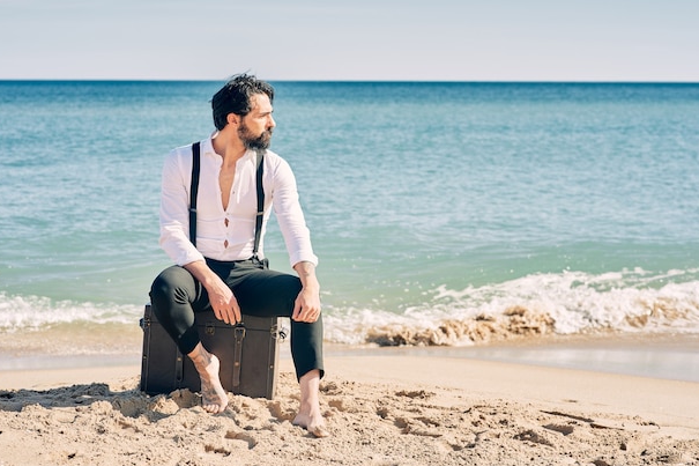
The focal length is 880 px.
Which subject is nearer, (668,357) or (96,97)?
(668,357)

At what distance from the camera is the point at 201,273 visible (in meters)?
3.77

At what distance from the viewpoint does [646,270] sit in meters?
9.19

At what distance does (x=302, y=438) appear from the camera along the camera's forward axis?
357 cm

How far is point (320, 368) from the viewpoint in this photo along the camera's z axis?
12.3ft

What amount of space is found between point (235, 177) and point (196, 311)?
24.9 inches

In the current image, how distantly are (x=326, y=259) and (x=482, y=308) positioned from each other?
2450 mm

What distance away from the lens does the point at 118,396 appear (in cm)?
414

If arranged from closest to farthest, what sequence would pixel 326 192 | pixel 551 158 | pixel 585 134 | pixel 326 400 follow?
pixel 326 400
pixel 326 192
pixel 551 158
pixel 585 134

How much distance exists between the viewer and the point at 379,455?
3.45m

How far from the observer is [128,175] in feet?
54.6

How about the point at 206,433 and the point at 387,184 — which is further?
the point at 387,184

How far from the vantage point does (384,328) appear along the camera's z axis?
676 cm

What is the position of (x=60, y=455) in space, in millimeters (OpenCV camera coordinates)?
(-1081, 830, 3287)

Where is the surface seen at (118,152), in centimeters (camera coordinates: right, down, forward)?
(-552, -193, 2097)

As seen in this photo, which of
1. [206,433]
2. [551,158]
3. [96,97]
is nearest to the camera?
[206,433]

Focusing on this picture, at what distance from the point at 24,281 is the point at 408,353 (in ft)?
13.3

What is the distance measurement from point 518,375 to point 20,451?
315 centimetres

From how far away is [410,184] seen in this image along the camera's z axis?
15.8 m

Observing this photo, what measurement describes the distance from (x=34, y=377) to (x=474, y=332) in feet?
10.6

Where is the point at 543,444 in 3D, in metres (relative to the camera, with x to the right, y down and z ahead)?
(0.80, 0.87, 3.62)

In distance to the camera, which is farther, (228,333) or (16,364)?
(16,364)

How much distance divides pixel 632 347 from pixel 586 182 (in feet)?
35.1
